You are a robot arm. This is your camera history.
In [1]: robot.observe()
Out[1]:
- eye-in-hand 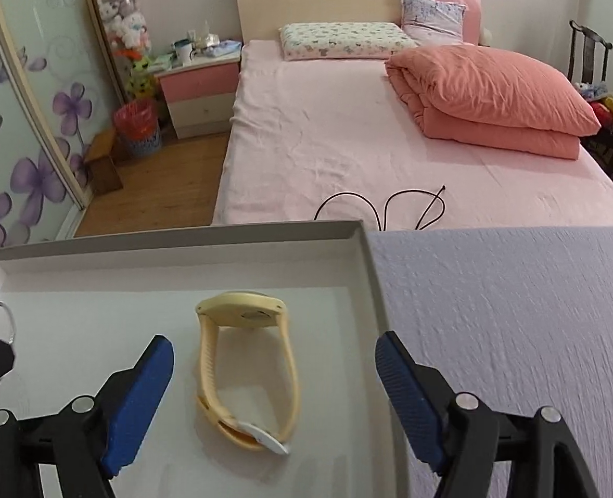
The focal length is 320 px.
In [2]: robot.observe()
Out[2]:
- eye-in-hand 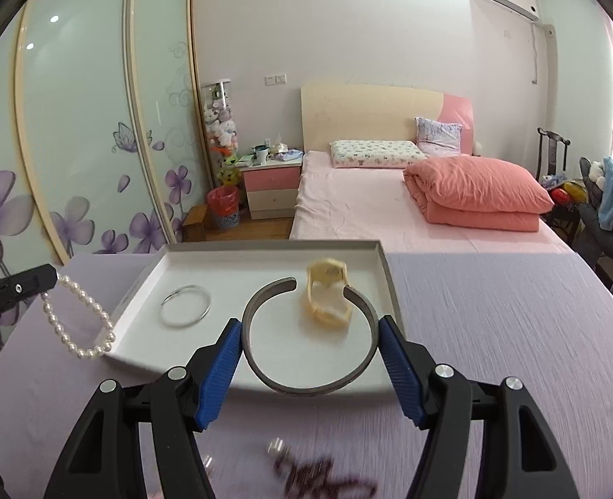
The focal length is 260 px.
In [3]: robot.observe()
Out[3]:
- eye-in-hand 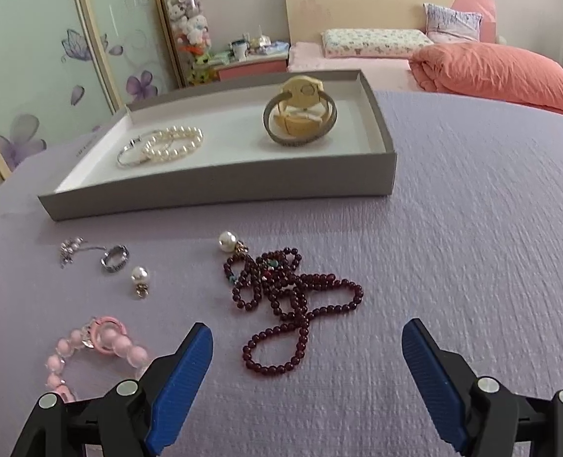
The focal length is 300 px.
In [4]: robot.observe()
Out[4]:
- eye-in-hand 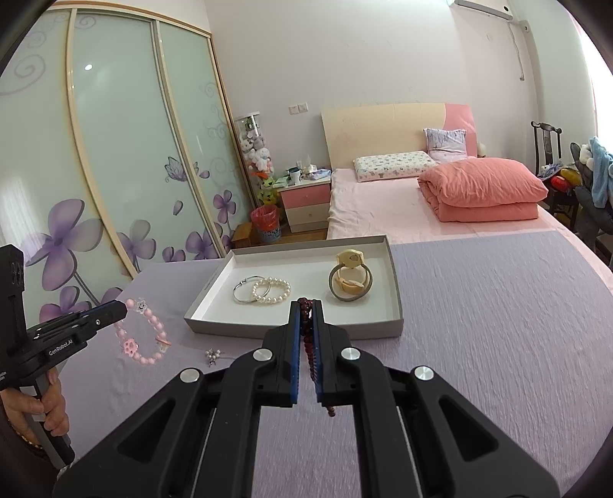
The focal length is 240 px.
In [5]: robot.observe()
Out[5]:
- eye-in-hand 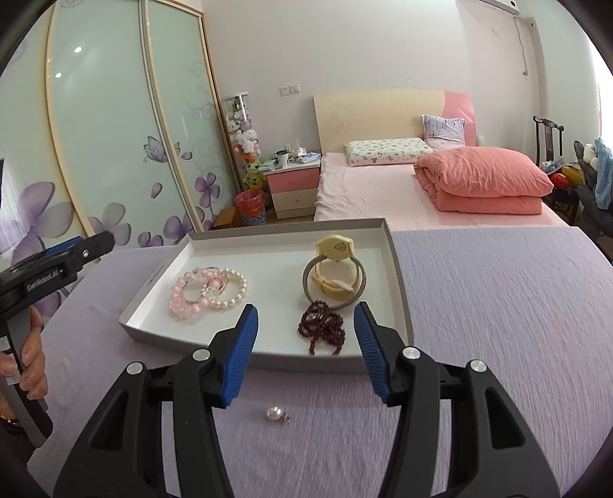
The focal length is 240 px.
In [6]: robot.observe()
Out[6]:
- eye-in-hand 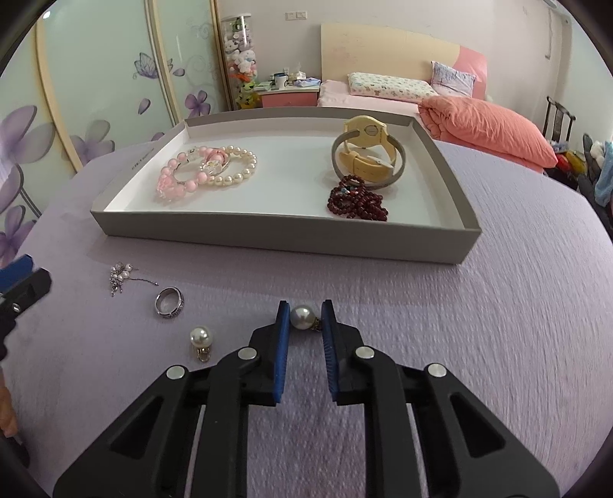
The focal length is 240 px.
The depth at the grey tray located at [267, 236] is 146 mm.
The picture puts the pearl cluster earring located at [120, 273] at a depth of 151 mm.
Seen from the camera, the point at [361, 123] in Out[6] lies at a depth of 217 mm.
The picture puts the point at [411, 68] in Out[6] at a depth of 1372 mm.
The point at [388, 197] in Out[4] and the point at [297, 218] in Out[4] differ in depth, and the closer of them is the point at [388, 197] in Out[4].
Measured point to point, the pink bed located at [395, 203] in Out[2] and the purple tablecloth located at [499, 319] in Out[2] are 1029 mm apart.
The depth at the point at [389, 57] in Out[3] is 1434 mm.
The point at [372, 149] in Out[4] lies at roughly 1960 mm from the camera.
